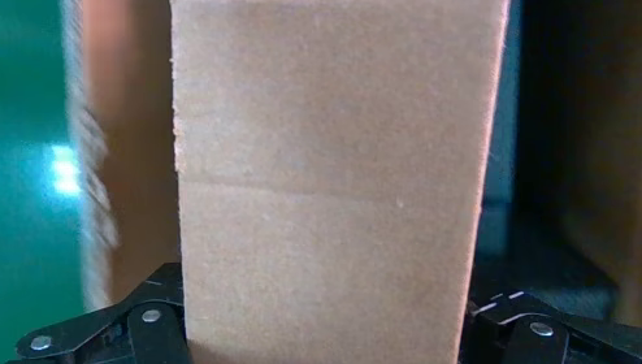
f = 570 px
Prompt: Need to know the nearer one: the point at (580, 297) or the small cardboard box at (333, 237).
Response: small cardboard box at (333, 237)

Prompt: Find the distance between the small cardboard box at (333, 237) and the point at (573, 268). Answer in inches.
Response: 13.1

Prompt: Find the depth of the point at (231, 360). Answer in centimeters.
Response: 11.6

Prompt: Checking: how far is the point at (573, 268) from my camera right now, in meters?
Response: 0.391

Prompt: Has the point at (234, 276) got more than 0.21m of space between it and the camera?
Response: no

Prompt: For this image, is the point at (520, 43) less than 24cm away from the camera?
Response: no

